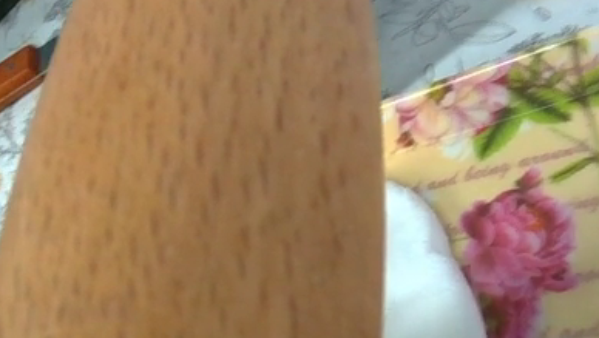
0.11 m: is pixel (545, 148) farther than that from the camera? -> yes
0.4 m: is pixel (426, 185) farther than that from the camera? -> no
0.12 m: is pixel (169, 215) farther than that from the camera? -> no
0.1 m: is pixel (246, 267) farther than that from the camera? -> no
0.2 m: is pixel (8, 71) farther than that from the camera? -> yes
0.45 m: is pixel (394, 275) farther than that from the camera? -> no
